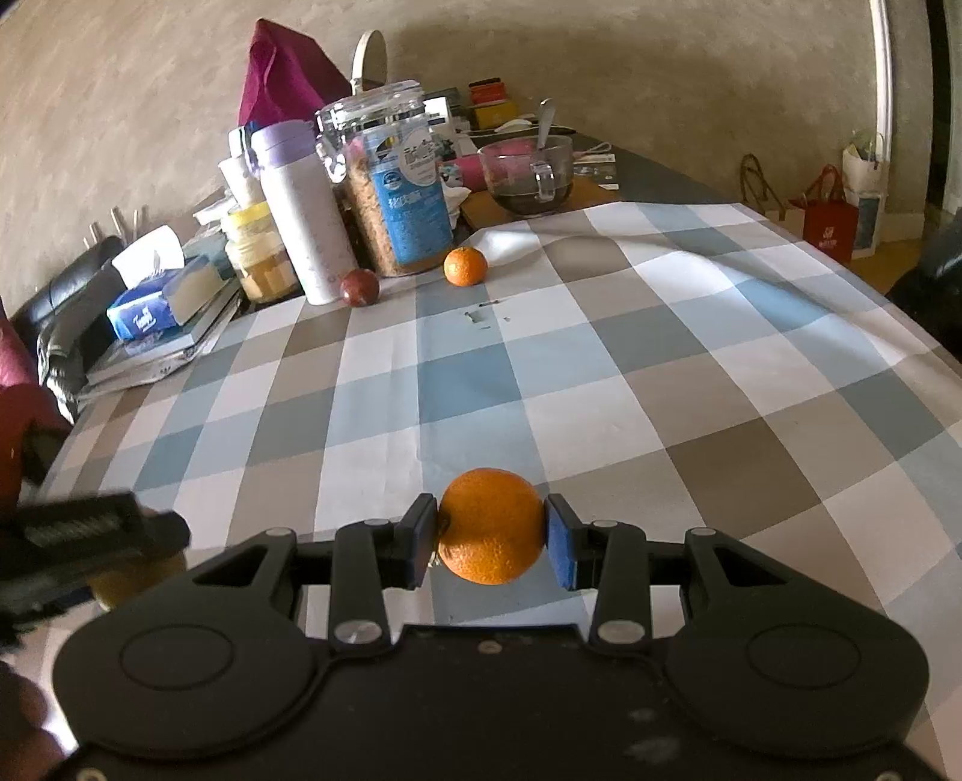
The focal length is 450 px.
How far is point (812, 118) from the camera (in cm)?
129.1
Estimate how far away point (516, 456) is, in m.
0.233
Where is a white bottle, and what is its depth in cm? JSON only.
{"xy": [295, 182], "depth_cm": 34.7}
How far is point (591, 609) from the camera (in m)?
0.164
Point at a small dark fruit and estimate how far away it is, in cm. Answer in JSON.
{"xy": [359, 286], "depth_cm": 38.0}
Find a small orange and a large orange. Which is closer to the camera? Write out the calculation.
Small orange: pixel (466, 267), depth ~ 37.3 cm
Large orange: pixel (492, 516), depth ~ 12.3 cm
Compare the depths: 12.3 < 37.3
Closer to the camera: large orange
